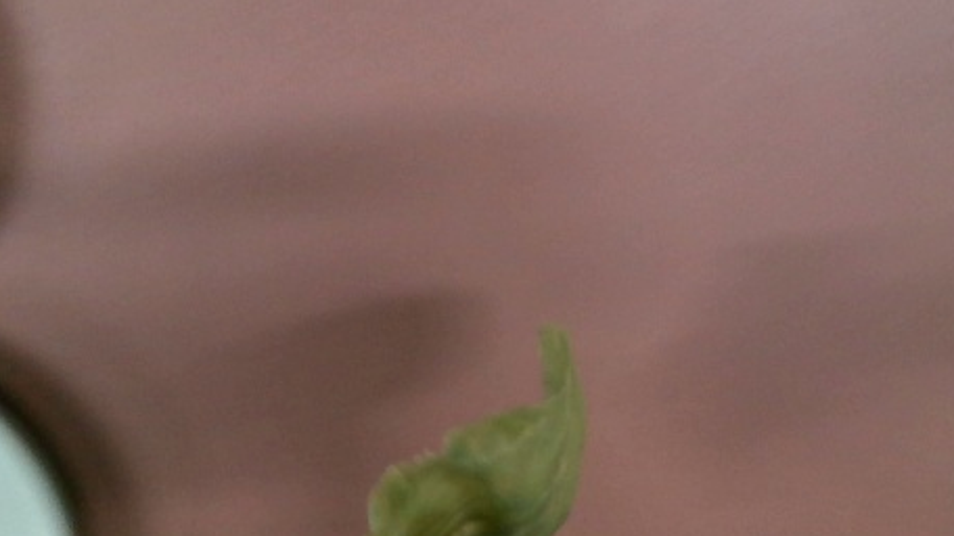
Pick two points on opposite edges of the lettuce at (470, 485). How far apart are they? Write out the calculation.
Actual size ~ 3.7 cm
Edges: (391, 466), (570, 509)
Size in pixels = sqrt((570 - 391)**2 + (509 - 466)**2) = 184 px
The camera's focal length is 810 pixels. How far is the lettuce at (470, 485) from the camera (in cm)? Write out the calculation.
Depth = focal length * actual size / size in pixels = 810 * 3.7 / 184 = 16.3 cm
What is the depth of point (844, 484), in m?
0.33
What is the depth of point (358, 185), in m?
0.30
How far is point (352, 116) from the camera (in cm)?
29.7
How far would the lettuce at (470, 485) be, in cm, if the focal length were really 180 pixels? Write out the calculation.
Depth = focal length * actual size / size in pixels = 180 * 3.7 / 184 = 3.6 cm
